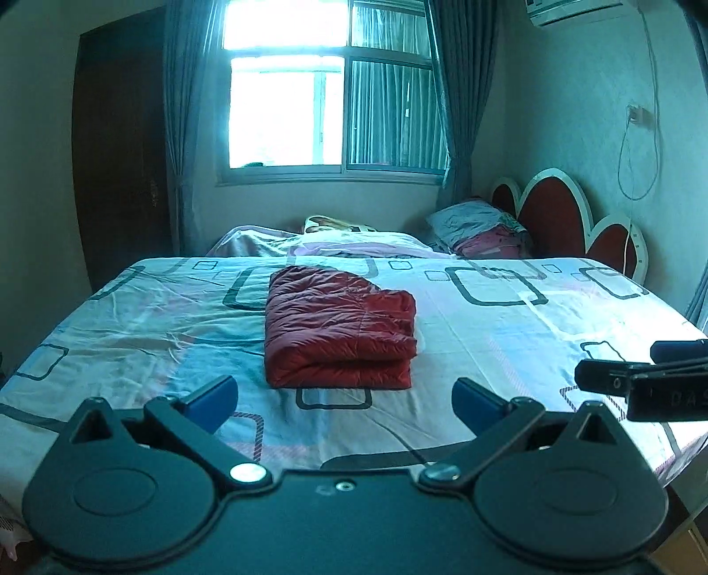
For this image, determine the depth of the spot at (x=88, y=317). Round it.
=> 0.4 metres.
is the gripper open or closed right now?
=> it's open
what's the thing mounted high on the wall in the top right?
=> it's an air conditioner.
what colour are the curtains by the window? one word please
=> blue
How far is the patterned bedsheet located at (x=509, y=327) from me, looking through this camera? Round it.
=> 0.5 metres.
